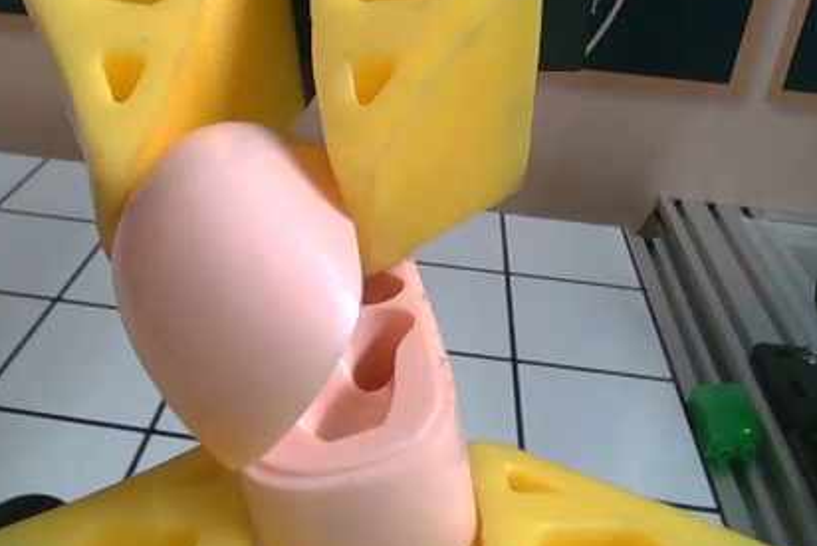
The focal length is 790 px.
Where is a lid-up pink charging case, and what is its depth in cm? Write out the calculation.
Location: (236, 274)
Endpoints: (185, 137), (295, 422)
Size in the image = √((295 − 185)² + (422 − 137)²) = 305 px
Actual size ≈ 2.7 cm
Distance = focal length × actual size ÷ size in the image = 790 × 2.7 ÷ 305 = 7.0 cm
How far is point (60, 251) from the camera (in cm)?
56.7
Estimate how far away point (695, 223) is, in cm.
66.9
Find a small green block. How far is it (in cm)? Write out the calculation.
Location: (722, 409)
Endpoints: (714, 384), (736, 460)
Size in the image = √((736 − 714)² + (460 − 384)²) = 79 px
Actual size ≈ 4.3 cm
Distance = focal length × actual size ÷ size in the image = 790 × 4.3 ÷ 79 = 43.0 cm
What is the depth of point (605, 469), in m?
0.419
